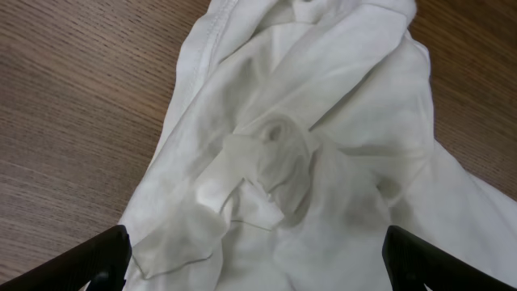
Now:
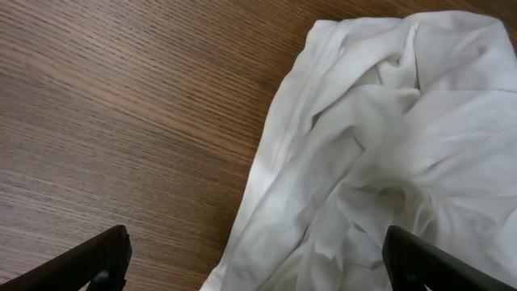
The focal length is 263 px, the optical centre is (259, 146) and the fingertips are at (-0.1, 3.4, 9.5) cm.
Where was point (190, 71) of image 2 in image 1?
[172, 62]
